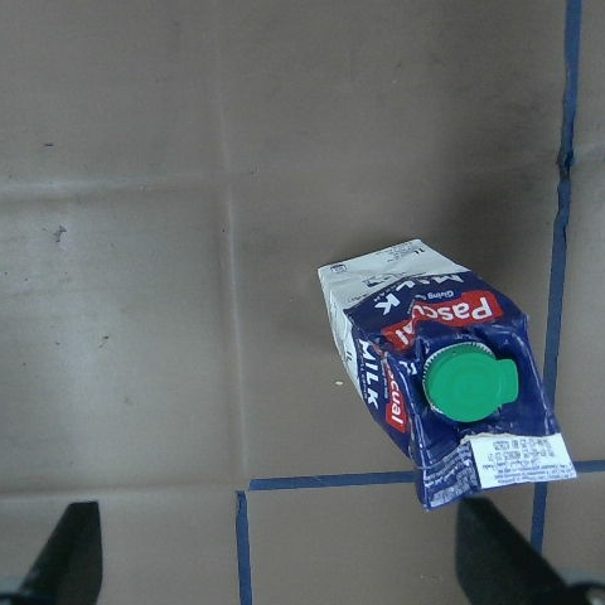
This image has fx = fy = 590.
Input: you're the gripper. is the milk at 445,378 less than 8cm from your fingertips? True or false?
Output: false
